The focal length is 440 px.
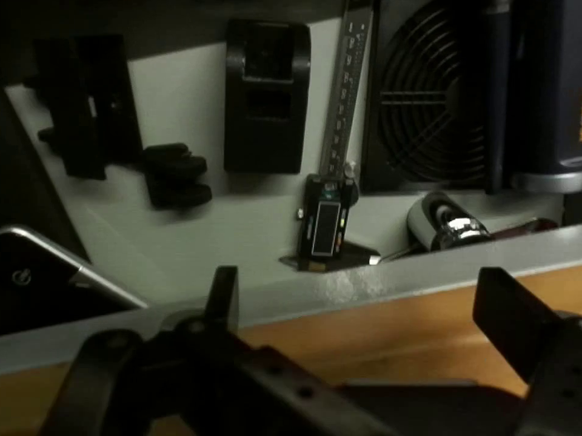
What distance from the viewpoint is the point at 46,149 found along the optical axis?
281 mm

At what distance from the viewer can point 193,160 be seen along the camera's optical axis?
27.8cm

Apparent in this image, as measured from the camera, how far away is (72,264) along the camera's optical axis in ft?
0.923

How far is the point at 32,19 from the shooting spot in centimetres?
25.0

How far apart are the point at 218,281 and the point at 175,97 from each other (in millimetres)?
174

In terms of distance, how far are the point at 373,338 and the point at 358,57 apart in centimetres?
17.2

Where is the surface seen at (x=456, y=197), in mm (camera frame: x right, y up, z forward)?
(117, 15, 319)

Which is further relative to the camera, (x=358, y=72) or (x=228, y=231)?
(x=228, y=231)

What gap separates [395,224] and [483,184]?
6.5 cm

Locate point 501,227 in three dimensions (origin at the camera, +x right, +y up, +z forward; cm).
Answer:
(15.7, -0.7, 33.7)

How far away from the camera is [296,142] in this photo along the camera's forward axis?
0.257 meters

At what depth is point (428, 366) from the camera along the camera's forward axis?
0.186 metres

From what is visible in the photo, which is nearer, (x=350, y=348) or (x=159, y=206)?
(x=350, y=348)

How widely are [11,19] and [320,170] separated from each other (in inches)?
8.06

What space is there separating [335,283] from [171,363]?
5.62 inches

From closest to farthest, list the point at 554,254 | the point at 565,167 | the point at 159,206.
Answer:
the point at 554,254
the point at 565,167
the point at 159,206

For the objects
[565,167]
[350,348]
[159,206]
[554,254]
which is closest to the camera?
[350,348]

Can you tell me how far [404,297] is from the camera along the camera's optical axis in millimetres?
218

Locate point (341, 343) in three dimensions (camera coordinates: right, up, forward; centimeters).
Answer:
(2.2, -5.5, 19.6)

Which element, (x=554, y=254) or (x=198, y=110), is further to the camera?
(x=198, y=110)

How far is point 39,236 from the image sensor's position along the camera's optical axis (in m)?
0.271

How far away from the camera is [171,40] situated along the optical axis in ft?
0.865

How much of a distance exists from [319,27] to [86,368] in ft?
0.776
